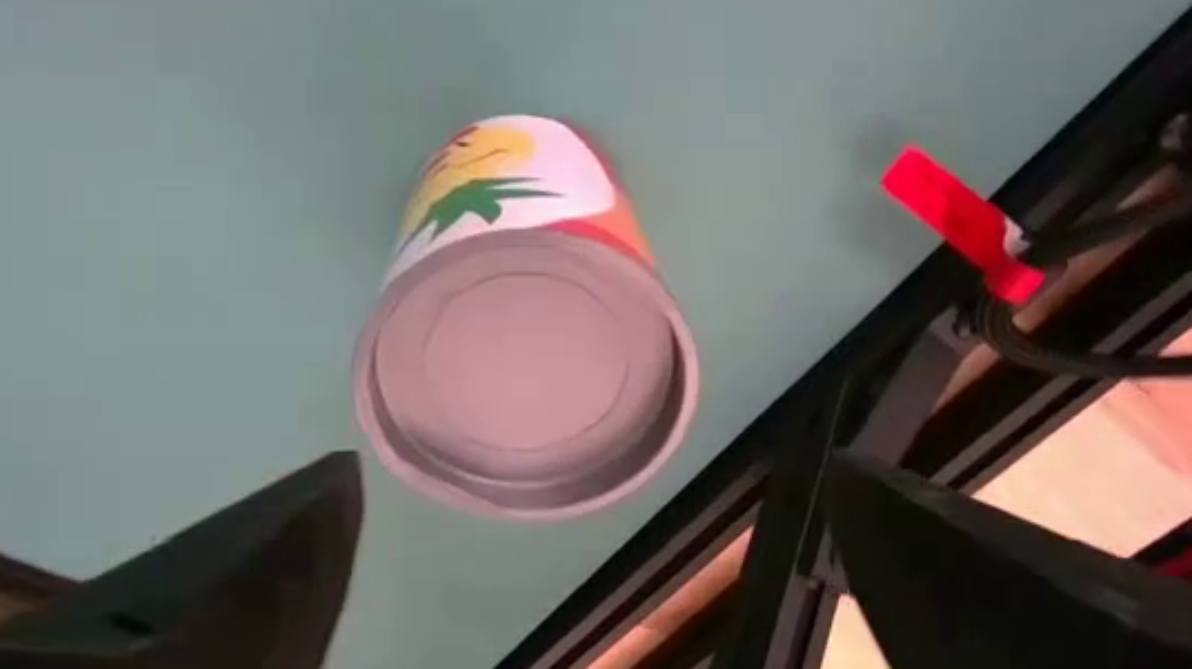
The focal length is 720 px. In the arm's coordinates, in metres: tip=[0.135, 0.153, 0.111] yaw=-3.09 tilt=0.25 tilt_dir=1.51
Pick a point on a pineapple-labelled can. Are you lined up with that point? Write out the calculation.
Pineapple-labelled can: at (519, 325)
Going straight down, the gripper lands at: (603, 327)
Offset right in the picture ≈ -0.017 m
Offset up in the picture ≈ 0.000 m
Picture right, in the arm's axes = (cos(yaw), sin(yaw)) = (cos(-3.09), sin(-3.09)) = (-0.999, -0.052)
Picture up, in the arm's axes = (-sin(yaw), cos(yaw)) = (0.052, -0.999)
Move = offset right · picture right + offset up · picture up = -0.017 · (-0.999, -0.052) + 0.000 · (0.052, -0.999) = (0.017, 0.001) m
Goal = tip + move = (0.135, 0.153) + (0.017, 0.001) = (0.152, 0.154) m
Length of the move = √(0.017² + 0.001²) = 0.017 m
Lined up (within 0.02 m)? 0.017 < 0.02, so yes
